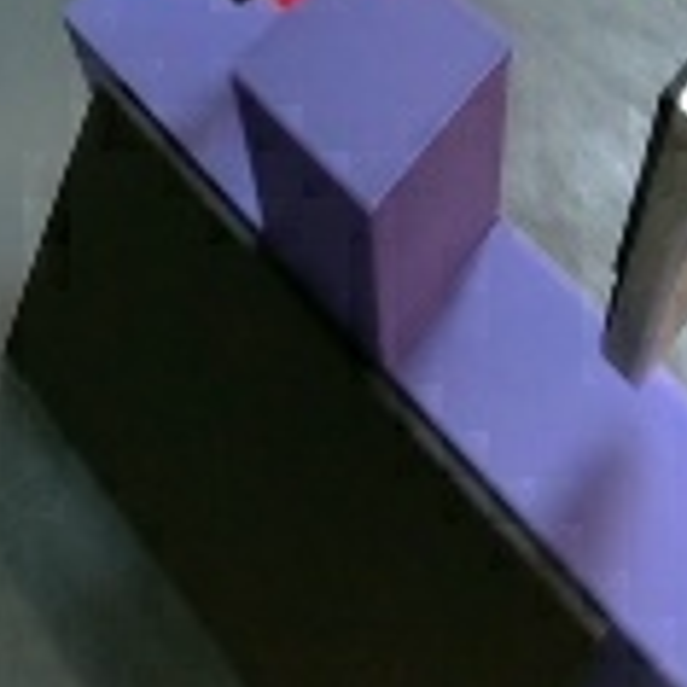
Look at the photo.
Give the 3D distance separating point [544, 666] and point [224, 474].
Options: 18cm | 6cm | 9cm | 13cm
6cm
How far away does point [55, 678] sit from the point where this was shot?
Options: 4cm | 14cm | 8cm | 26cm
14cm
From where this photo was taken, how far away is point [282, 684]?
Options: 16cm | 9cm
16cm
Please identify which of point [375, 259] and point [614, 195] is nearest the camera.
Options: point [375, 259] | point [614, 195]
point [375, 259]
Which is at a greater distance from the camera, point [544, 666] or point [224, 474]?
Options: point [224, 474] | point [544, 666]
point [224, 474]
Estimate the distance that separates point [282, 684] and point [614, 195].
Options: 57cm | 16cm | 30cm
30cm
Let me know the depth of point [532, 660].
Options: 8cm | 39cm | 23cm | 14cm
14cm
What distance is there between point [375, 259] and point [55, 678]?
Options: 7cm | 5cm | 11cm
7cm
